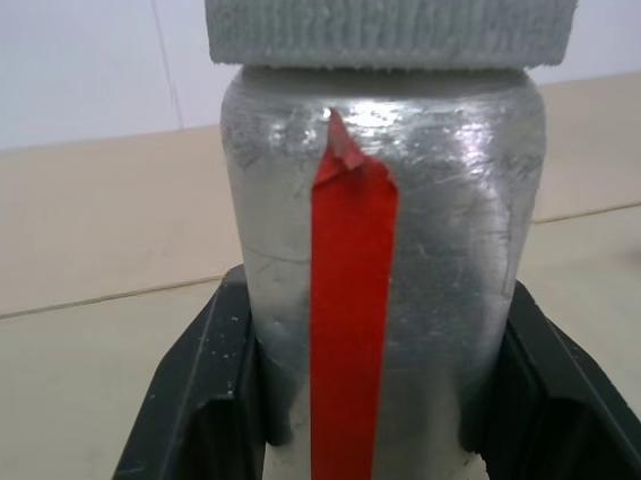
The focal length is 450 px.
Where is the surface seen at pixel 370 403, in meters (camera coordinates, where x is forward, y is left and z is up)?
(0.060, -0.007, -0.022)

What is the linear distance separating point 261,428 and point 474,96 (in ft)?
0.187

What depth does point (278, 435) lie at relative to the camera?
0.072 meters

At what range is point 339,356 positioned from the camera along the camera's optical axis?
2.28 inches

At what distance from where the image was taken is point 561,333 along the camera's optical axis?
6.6 cm

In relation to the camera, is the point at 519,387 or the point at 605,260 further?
the point at 605,260

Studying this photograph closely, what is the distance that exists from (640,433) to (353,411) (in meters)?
0.038

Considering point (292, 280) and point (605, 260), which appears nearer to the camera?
point (292, 280)

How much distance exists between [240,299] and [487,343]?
38mm

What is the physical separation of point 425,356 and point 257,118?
1.51 inches

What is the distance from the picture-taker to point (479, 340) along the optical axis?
61 mm

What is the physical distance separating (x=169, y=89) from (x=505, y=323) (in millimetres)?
583

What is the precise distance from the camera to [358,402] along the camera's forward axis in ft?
0.198

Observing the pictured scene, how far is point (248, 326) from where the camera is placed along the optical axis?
6.7cm

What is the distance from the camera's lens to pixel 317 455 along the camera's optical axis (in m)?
0.063

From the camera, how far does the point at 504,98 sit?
0.183ft

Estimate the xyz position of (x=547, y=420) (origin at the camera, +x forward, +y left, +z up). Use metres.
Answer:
(0.058, -0.030, -0.024)

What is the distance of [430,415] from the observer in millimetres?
63

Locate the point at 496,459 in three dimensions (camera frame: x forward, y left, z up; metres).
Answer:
(0.067, -0.027, -0.033)

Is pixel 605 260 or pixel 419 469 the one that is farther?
pixel 605 260

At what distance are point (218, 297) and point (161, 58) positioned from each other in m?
0.567
